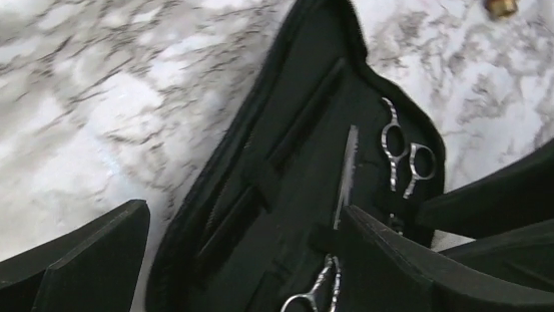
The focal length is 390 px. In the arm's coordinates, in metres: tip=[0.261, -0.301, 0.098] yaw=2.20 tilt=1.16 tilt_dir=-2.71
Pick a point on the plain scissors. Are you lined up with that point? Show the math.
Plain scissors: at (331, 264)
Where the gripper would land if lowered straight down: (215, 223)
Gap right in the picture ≈ 0.090 m
Gap up in the picture ≈ -0.017 m
Picture right, in the arm's axes = (cos(yaw), sin(yaw)) = (cos(2.20), sin(2.20)) = (-0.589, 0.808)
Picture up, in the arm's axes = (-sin(yaw), cos(yaw)) = (-0.808, -0.589)
Move = gap right × picture right + gap up × picture up = 0.090 × (-0.589, 0.808) + (-0.017) × (-0.808, -0.589) = (-0.039, 0.083) m
New position = tip + move = (0.261, -0.301) + (-0.039, 0.083) = (0.222, -0.218) m
Length of the move = √((-0.039)² + 0.083²) = 0.092 m
Lined up (within 0.02 m)? 0.092 ≥ 0.02, so no
